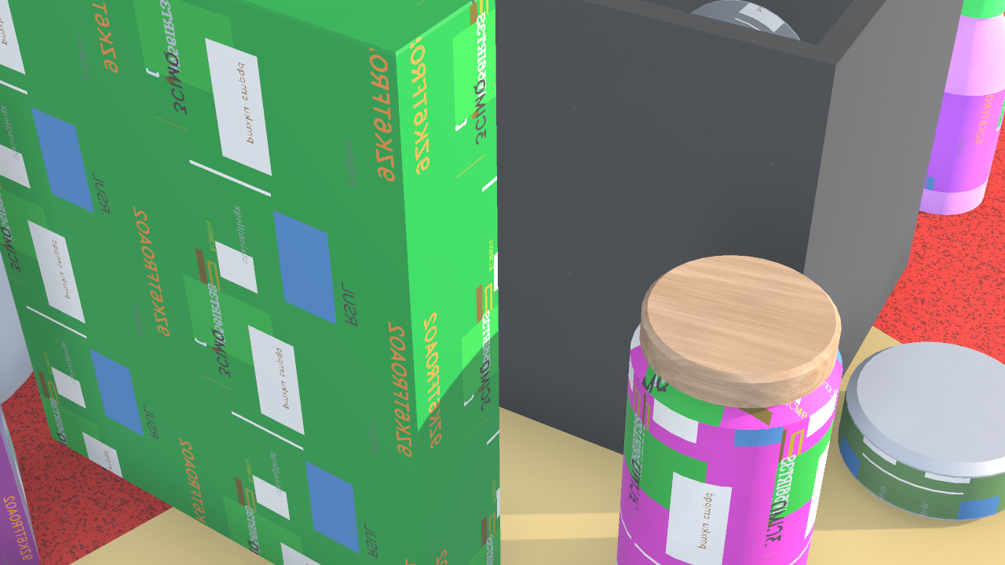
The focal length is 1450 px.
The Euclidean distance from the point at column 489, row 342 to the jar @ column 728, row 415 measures 0.091 m.
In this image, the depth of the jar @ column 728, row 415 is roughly 0.477 m.
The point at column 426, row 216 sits 0.448 m from the camera.
